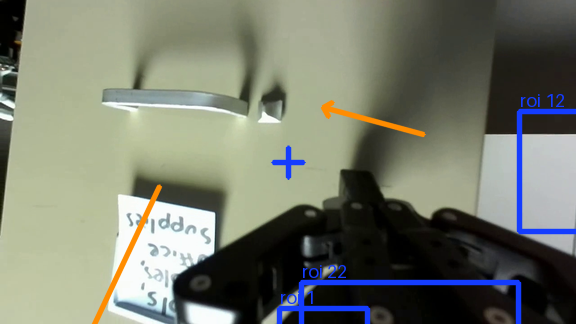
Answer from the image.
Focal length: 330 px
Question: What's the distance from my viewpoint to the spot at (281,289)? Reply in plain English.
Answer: 11.6 cm, roughly.

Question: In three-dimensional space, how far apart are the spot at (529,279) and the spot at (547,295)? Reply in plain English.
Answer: Estimated: 0.6 cm.

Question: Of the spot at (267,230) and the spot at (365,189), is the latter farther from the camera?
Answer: yes

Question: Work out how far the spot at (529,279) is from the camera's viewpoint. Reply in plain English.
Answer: About 9.7 cm.

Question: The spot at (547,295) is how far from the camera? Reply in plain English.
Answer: The spot at (547,295) sits about 9.4 cm away.

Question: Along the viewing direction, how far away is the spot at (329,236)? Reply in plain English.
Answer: Close to 12.3 cm.

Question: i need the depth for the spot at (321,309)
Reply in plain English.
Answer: It's roughly 8.4 cm from the lens.

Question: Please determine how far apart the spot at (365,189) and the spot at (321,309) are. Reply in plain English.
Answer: Approximately 7.4 cm.

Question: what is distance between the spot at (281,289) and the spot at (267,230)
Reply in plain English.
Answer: Somewhere around 2.1 cm.

